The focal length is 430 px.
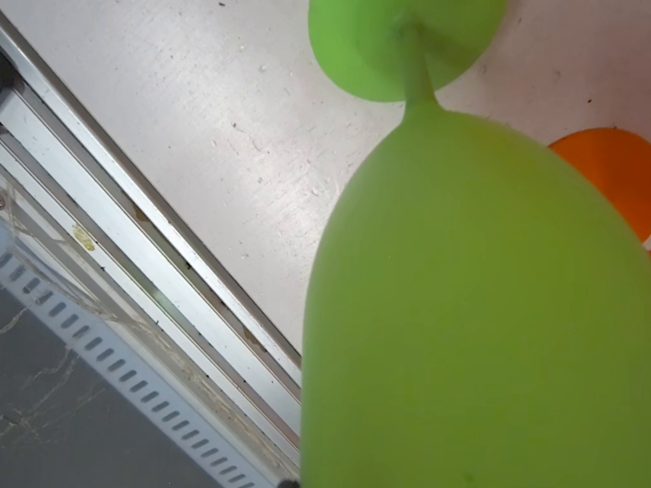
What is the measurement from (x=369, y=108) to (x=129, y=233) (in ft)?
0.506

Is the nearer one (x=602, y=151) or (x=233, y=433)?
(x=602, y=151)

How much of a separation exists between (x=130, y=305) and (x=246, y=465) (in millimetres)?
154

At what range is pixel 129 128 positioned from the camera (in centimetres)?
22.5

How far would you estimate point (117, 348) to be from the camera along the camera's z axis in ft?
0.952

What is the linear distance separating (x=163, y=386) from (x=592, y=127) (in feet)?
0.977

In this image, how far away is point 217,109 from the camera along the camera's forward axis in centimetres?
21.8

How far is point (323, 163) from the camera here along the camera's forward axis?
8.93 inches

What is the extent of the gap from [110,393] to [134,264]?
4.40 inches

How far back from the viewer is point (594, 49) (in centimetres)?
19.8

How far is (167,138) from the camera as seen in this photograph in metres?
0.226

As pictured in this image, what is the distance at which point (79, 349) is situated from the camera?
29.2 centimetres

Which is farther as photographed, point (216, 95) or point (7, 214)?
point (7, 214)

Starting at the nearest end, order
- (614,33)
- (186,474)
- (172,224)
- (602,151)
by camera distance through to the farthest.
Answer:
1. (614,33)
2. (602,151)
3. (172,224)
4. (186,474)

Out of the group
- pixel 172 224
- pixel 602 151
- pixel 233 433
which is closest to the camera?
pixel 602 151

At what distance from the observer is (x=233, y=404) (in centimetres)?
30.8

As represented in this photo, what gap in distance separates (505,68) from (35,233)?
0.894ft

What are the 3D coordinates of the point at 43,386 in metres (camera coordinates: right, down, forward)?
(-0.214, 0.101, 0.311)

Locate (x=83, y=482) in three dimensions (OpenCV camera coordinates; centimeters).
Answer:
(-21.3, 19.5, 36.0)

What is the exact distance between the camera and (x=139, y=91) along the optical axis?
0.216m

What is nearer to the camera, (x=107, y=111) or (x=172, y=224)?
(x=107, y=111)

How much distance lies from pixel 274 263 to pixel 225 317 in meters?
0.054

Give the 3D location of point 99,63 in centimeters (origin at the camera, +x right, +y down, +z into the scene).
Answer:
(-11.4, -8.4, 21.1)
